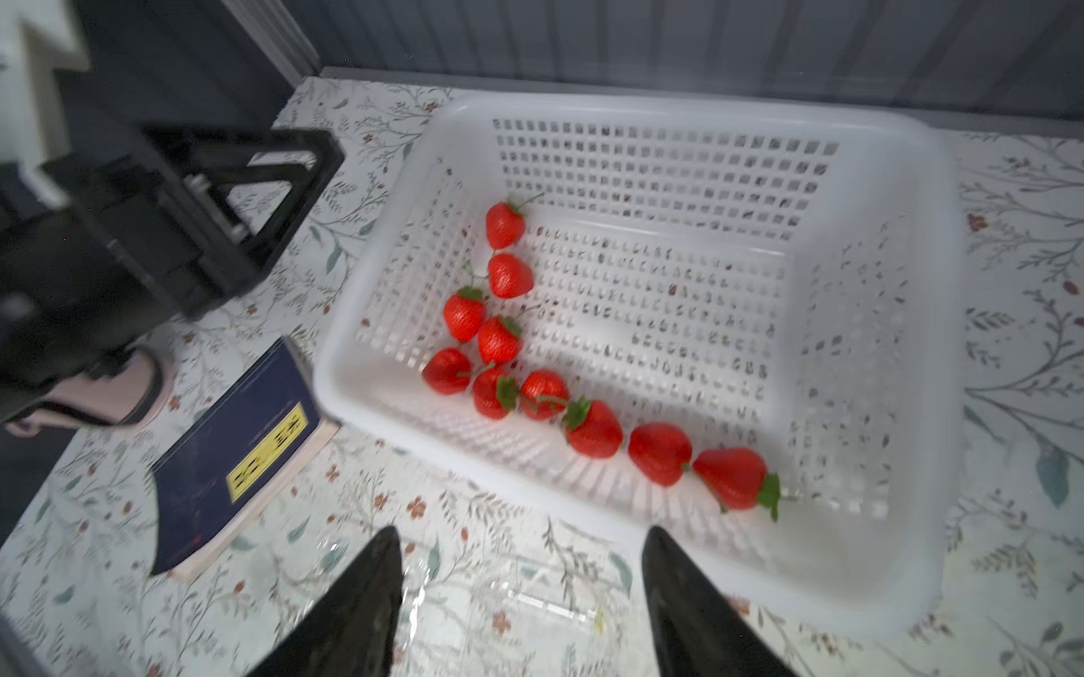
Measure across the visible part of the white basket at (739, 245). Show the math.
Physical span ≈ 35.1 cm
Edge pixels: (344, 295), (959, 388)
Span in the image = √((959 − 344)² + (388 − 295)²) = 622 px
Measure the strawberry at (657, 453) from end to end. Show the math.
Physical span ≈ 3.8 cm
Edge pixels: (641, 470), (681, 430)
Span in the image = √((681 − 641)² + (470 − 430)²) = 57 px
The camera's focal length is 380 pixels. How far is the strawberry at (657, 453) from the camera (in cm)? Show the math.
Depth = focal length × physical span ÷ span in the image = 380 × 3.8 ÷ 57 = 25.3 cm
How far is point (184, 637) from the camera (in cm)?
33.6
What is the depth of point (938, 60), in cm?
30.7
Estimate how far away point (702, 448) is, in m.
0.283
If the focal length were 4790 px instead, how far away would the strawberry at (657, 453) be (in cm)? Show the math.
Depth = focal length × physical span ÷ span in the image = 4790 × 3.8 ÷ 57 = 319.3 cm
